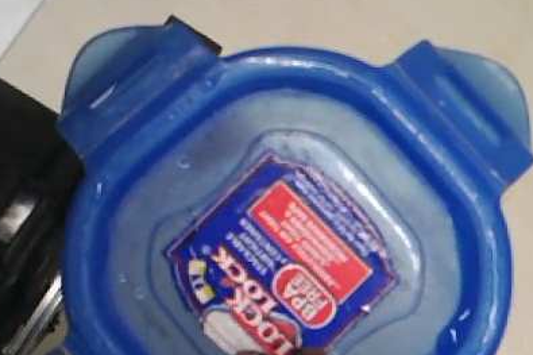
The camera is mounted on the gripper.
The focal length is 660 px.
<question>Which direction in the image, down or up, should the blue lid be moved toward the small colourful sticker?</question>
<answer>Down.</answer>
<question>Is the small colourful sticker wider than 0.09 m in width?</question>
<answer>Nope.</answer>
